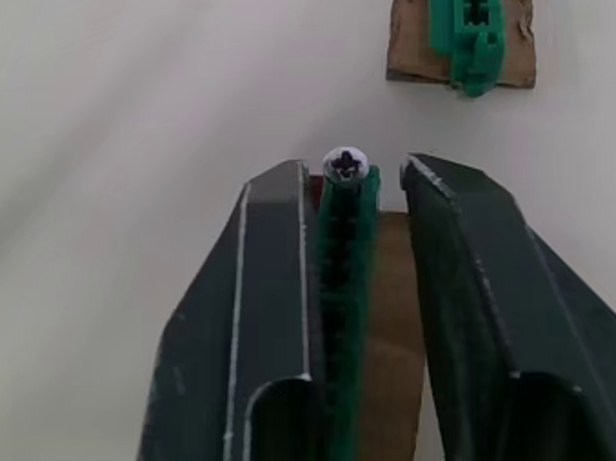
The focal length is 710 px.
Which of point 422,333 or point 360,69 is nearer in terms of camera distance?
point 422,333

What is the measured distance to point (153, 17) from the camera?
14.2 centimetres

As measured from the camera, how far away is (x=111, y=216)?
12.4cm

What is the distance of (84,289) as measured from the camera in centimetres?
11.9

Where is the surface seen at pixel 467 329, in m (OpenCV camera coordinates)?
(0.016, 0.010, 0.072)

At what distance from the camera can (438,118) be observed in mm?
131

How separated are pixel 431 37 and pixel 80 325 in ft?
0.258

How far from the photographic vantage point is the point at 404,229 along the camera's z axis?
4.63 inches

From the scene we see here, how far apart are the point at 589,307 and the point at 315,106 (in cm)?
7.6

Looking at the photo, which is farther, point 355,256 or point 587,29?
point 587,29

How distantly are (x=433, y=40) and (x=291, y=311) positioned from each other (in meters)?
0.076

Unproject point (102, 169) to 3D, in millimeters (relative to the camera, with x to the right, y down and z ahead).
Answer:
(-37, -11, 128)

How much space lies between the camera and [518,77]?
0.129 meters

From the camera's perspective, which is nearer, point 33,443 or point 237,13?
point 33,443

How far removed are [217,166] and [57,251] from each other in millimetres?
31

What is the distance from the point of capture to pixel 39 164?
5.09 inches

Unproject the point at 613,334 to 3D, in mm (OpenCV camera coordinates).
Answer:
(28, 10, 68)

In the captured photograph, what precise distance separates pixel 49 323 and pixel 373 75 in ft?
0.242

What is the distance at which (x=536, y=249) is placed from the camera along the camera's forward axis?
7.4cm

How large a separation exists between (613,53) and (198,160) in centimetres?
8.2

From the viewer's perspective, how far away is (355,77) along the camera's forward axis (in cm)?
13.6
